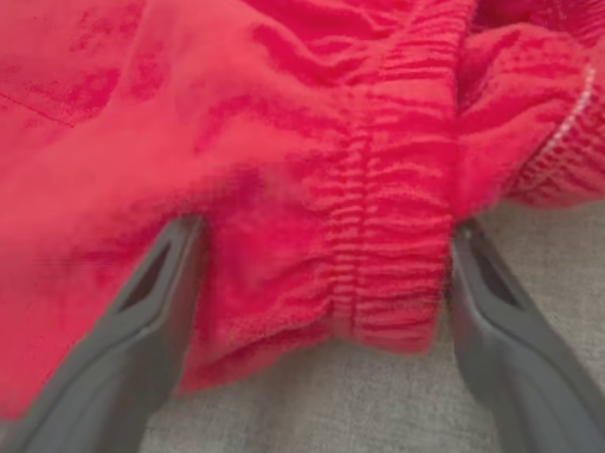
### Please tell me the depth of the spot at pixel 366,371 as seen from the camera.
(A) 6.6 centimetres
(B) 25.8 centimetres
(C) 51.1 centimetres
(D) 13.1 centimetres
(D) 13.1 centimetres

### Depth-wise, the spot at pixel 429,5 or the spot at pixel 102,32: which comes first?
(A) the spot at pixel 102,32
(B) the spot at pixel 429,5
(B) the spot at pixel 429,5

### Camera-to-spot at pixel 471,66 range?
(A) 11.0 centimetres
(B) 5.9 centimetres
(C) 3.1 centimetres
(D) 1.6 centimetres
(A) 11.0 centimetres

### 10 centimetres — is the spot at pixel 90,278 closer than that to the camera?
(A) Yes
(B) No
(B) No

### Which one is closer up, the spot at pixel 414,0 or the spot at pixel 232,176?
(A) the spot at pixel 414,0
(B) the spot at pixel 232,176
(B) the spot at pixel 232,176

